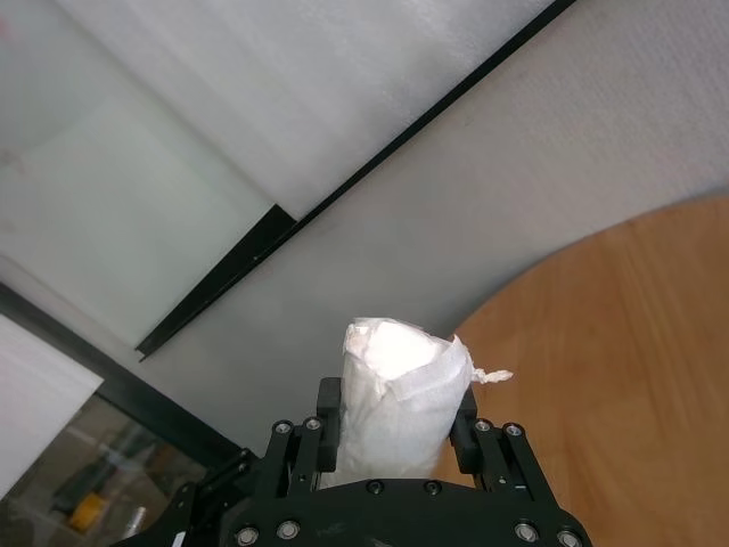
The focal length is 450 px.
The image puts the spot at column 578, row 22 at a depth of 0.40 meters.
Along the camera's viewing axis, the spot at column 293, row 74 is 0.53 meters out.
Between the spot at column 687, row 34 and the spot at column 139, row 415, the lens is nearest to the spot at column 687, row 34.
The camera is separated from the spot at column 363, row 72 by 0.49 meters.
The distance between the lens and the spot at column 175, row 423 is 2.15 meters.
